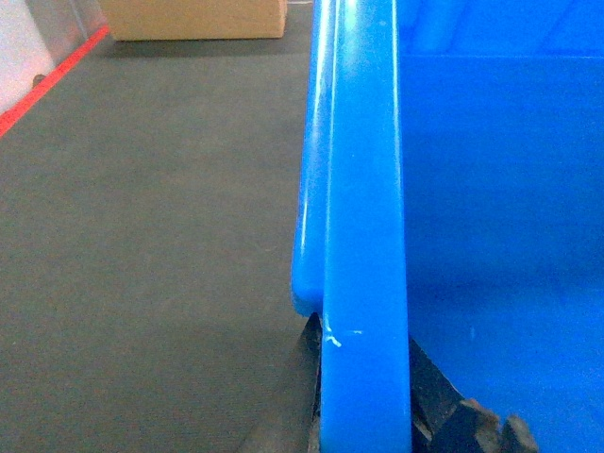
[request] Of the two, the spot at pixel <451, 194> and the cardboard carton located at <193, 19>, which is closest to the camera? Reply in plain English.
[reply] Comparing the spot at pixel <451, 194> and the cardboard carton located at <193, 19>, the smaller distance from the camera belongs to the spot at pixel <451, 194>.
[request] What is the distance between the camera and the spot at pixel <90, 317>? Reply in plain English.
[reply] The spot at pixel <90, 317> appears at a camera distance of 0.40 m.
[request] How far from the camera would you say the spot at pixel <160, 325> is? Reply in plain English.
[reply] From the viewpoint of this photo, the spot at pixel <160, 325> is 0.39 m away.
